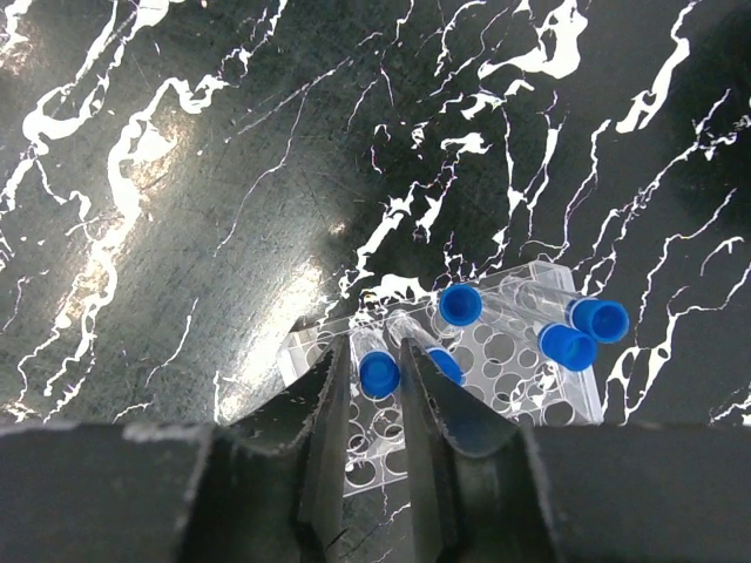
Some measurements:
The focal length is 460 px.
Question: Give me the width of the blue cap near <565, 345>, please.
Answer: roughly 12 mm

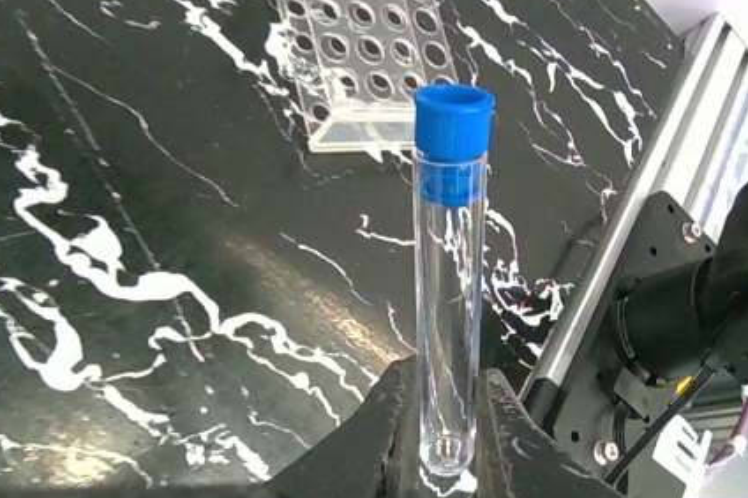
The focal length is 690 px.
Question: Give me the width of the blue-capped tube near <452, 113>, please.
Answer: roughly 12 mm

